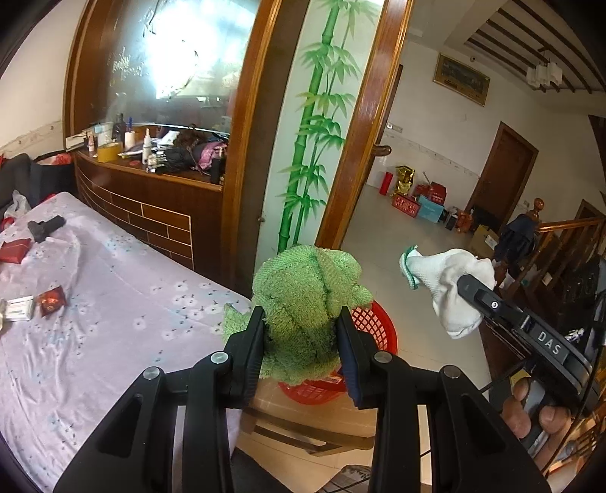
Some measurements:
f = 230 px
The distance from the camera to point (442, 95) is 265.6 cm.
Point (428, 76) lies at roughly 255.7 cm from the camera.
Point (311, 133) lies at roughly 52.6 cm from the camera.
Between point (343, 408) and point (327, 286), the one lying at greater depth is point (343, 408).
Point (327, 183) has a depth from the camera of 58.3 cm.
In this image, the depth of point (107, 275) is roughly 33.3 cm.
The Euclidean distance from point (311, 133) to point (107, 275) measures 55.9 cm.
